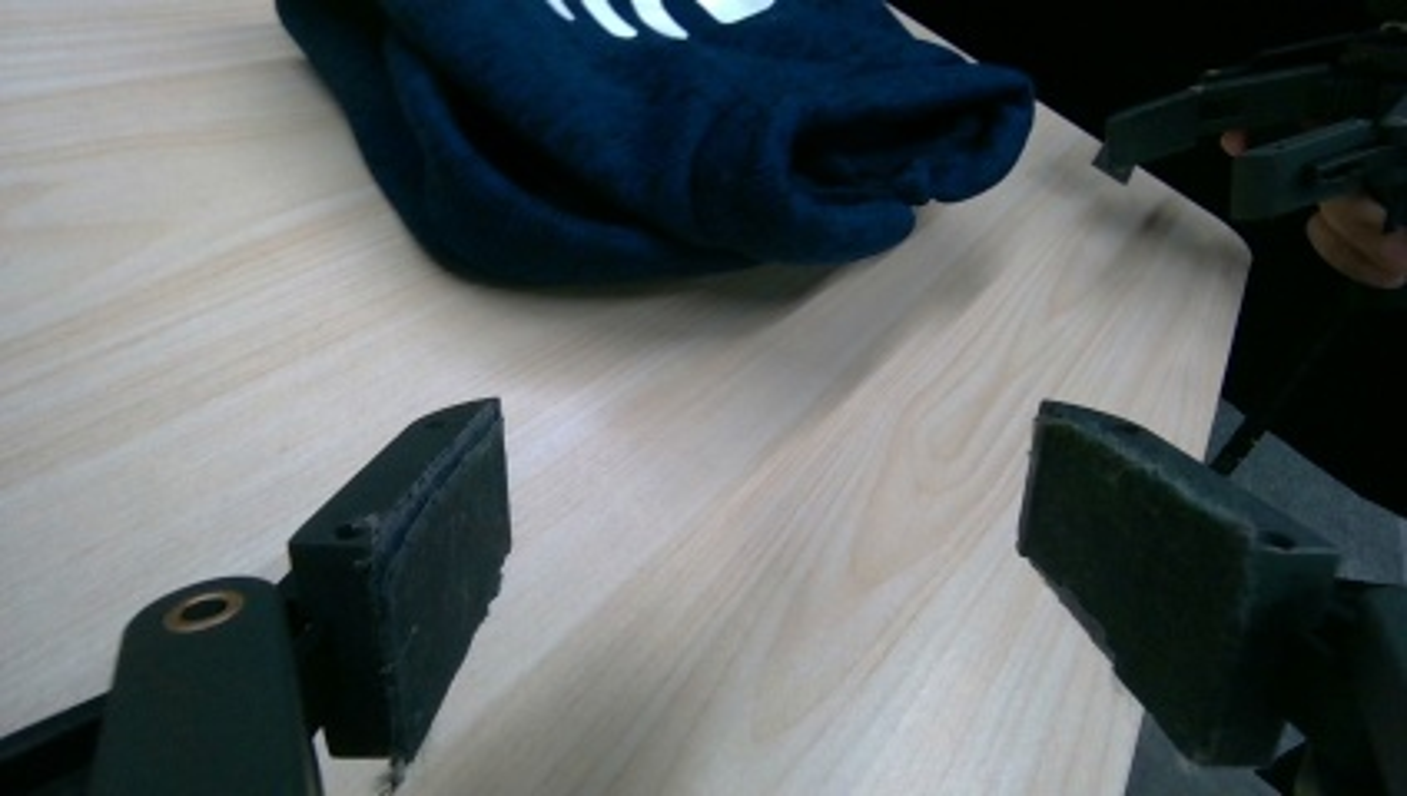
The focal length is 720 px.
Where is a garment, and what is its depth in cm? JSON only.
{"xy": [665, 137], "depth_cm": 16.6}
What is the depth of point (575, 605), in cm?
13.6
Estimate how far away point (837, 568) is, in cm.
16.0
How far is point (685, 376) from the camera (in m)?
0.18
